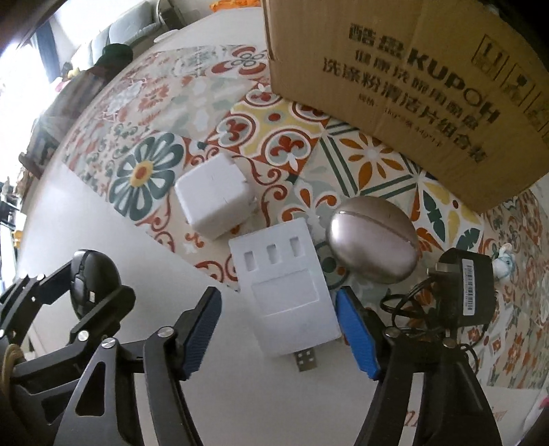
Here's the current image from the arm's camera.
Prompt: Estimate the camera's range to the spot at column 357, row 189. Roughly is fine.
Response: 6 inches

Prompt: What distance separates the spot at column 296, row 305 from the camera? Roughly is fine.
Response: 4 inches

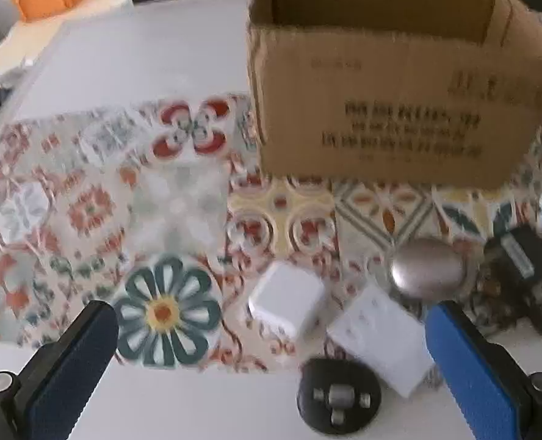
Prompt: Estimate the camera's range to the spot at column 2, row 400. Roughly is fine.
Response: 2 inches

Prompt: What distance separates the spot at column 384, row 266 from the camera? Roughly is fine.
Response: 11 inches

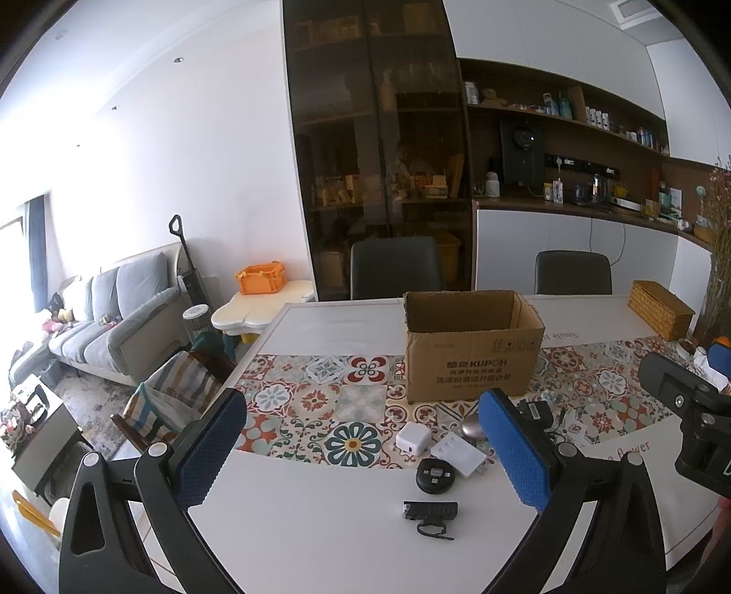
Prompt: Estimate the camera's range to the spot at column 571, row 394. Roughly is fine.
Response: 17 inches

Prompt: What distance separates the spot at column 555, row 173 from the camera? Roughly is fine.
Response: 50 inches

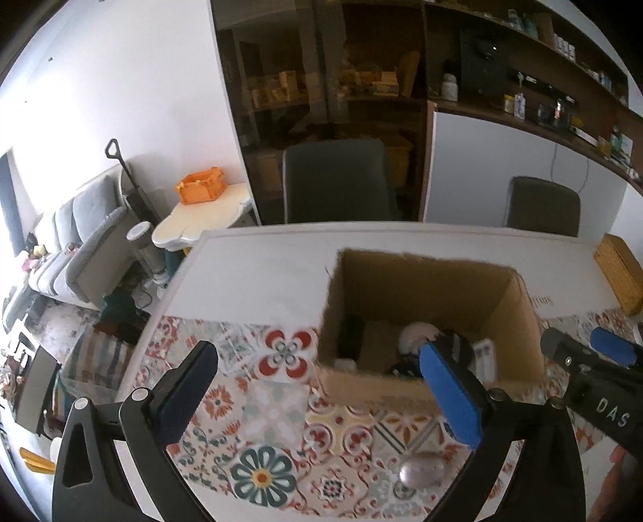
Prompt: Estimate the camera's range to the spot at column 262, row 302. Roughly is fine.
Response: 18 inches

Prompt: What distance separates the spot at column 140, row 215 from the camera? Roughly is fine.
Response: 57 inches

